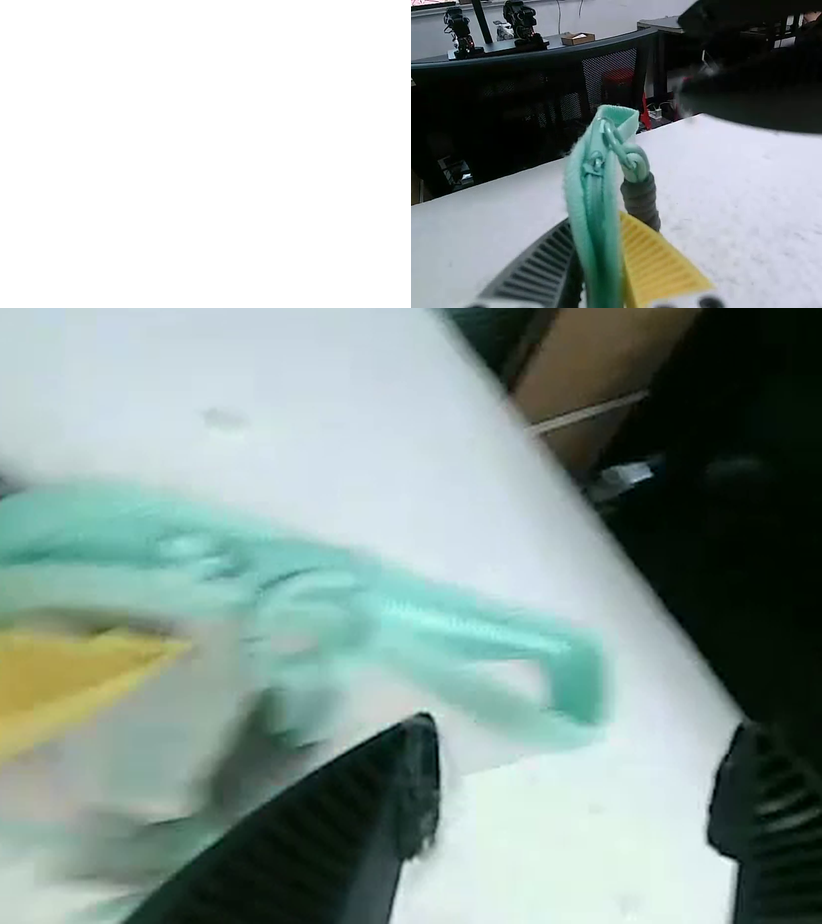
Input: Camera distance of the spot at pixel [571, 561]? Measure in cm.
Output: 57.7
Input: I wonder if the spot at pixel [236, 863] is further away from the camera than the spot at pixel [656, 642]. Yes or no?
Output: no
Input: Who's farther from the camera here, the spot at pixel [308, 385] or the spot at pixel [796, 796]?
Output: spot at pixel [308, 385]
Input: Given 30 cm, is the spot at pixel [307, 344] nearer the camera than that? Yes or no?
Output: no
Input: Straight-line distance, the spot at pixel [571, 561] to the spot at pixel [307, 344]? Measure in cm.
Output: 21.7
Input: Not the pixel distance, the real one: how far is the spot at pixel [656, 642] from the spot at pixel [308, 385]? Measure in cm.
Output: 27.2
